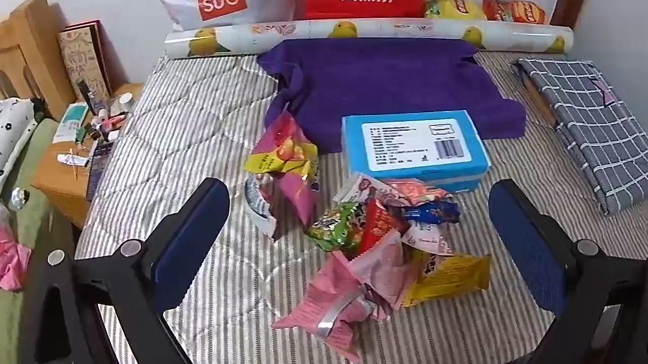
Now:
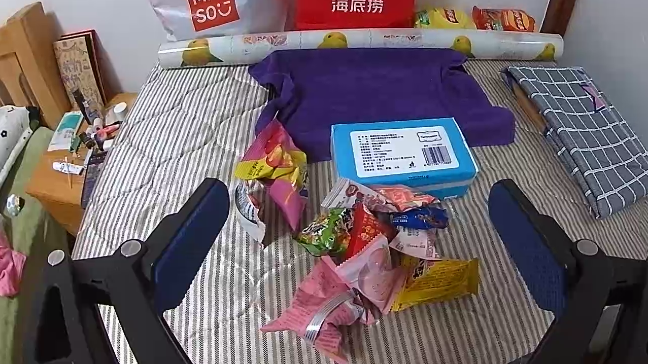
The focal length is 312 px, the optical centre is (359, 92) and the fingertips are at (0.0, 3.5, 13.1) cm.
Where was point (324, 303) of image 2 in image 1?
[336, 299]
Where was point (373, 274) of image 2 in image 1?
[385, 270]
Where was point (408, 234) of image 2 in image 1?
[420, 229]
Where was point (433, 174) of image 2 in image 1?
[446, 167]
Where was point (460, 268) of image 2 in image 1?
[472, 264]
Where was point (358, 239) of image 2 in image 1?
[370, 234]
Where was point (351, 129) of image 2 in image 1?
[363, 121]
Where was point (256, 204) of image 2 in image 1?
[266, 197]
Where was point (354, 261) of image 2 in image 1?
[366, 256]
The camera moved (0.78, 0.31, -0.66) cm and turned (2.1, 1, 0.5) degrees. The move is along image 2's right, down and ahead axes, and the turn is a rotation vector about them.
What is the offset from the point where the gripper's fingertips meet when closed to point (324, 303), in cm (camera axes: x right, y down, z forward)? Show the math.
In image 1: (336, 299)
Lens distortion: too large to triangulate
Depth by eye ≈ 21.3 cm
Right of the camera ≈ -2.9 cm
Down from the camera ≈ 17.4 cm
Offset = (right, down, depth) − fingertips = (-2.9, 17.4, 21.3) − (0.0, 3.5, 13.1) = (-2.9, 13.9, 8.2) cm
Would the fingertips close on that exact spot? no
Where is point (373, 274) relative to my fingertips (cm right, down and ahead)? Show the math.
In image 1: (385, 270)
Lens distortion: too large to triangulate
Depth by eye ≈ 24.5 cm
Right of the camera ≈ 1.3 cm
Down from the camera ≈ 16.3 cm
Offset = (right, down, depth) − fingertips = (1.3, 16.3, 24.5) − (0.0, 3.5, 13.1) = (1.3, 12.8, 11.4) cm
Would the fingertips close on that exact spot? no
